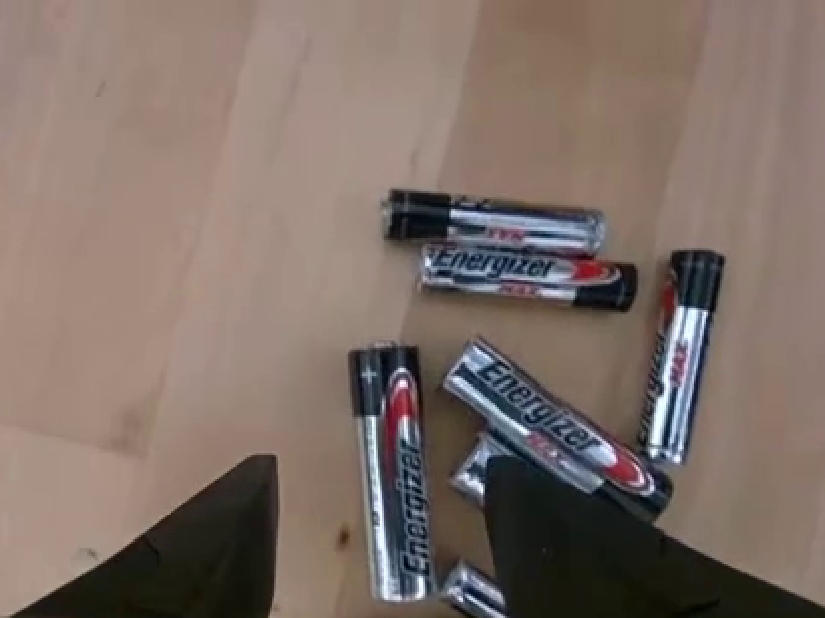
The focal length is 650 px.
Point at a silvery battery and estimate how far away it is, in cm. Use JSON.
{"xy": [536, 421], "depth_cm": 12.6}
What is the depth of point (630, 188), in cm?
13.4
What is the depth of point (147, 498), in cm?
13.6
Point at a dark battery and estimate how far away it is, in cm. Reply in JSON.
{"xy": [423, 214], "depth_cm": 12.8}
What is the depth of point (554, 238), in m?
0.128
